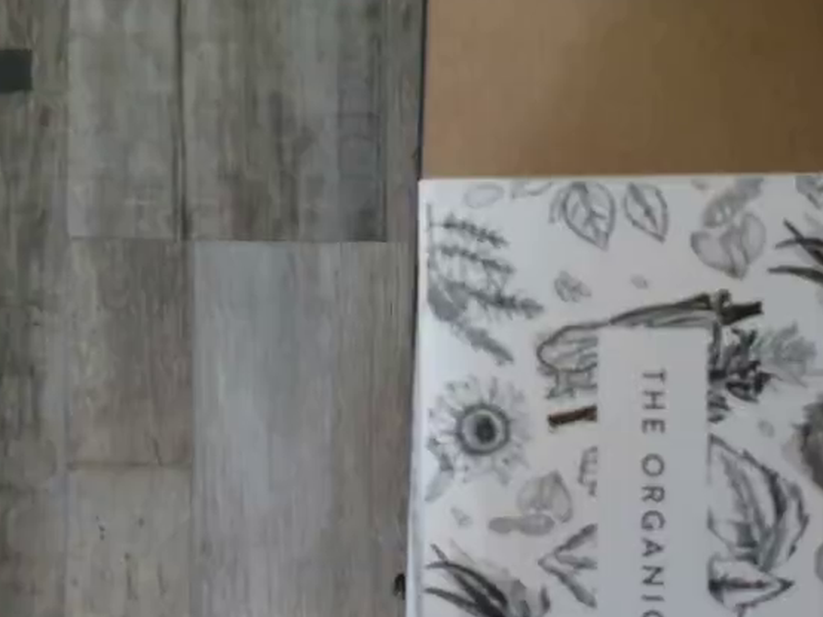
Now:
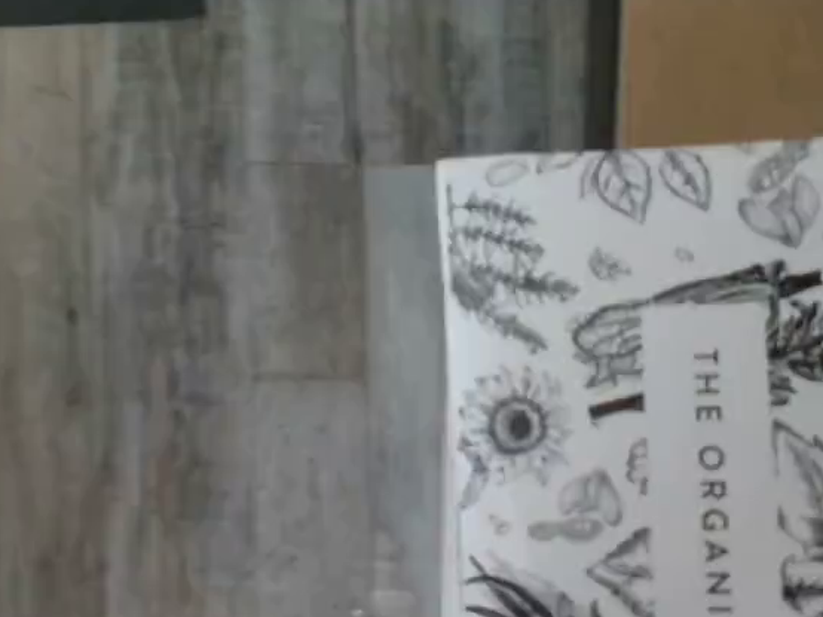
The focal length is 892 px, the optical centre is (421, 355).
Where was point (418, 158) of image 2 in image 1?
[248, 234]
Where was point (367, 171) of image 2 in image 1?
[195, 247]
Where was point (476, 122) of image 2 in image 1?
[310, 197]
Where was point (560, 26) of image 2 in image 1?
[396, 101]
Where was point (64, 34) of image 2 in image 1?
out of view
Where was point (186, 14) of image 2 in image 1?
[13, 87]
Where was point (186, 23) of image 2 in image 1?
[12, 96]
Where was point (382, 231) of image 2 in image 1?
[210, 309]
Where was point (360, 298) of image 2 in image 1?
[185, 380]
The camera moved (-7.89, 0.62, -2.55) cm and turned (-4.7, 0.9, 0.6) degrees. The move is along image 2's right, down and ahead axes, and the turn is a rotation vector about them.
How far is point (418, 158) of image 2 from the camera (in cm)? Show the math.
Same point in image 1: (248, 234)
Lens distortion: small
Without the rotation = (248, 234) rotated by (4.7, -0.9, -0.6) degrees = (229, 160)
Shift in x = 229 - 418 = -189 px
Pixels from centre = 229 - 421 = -192 px
Depth = (focal length · move right - pixels from centre · move ahead) / shift = (892 · (-7.89) - (-192) · (-2.55)) / (-189) = (-7037.88 - 489.6) / (-189) = -7527.48 / (-189) = 39.8 cm
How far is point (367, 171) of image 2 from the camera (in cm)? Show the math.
Same point in image 1: (195, 247)
Lens distortion: small
Without the rotation = (195, 247) rotated by (4.7, -0.9, -0.6) degrees = (175, 174)
Shift in x = 175 - 367 = -192 px
Pixels from centre = 175 - 421 = -246 px
Depth = (focal length · move right - pixels from centre · move ahead) / shift = (892 · (-7.89) - (-246) · (-2.55)) / (-192) = (-7037.88 - 627.3) / (-192) = -7665.18 / (-192) = 39.9 cm
